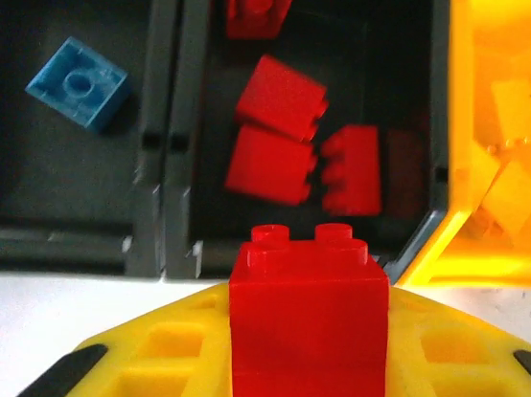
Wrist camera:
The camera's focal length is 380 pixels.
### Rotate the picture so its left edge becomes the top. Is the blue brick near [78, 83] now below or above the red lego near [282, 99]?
above

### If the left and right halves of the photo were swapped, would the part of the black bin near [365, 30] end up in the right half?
no

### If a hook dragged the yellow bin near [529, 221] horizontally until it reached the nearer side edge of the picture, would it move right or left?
right

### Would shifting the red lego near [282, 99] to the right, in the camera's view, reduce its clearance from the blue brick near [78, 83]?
no

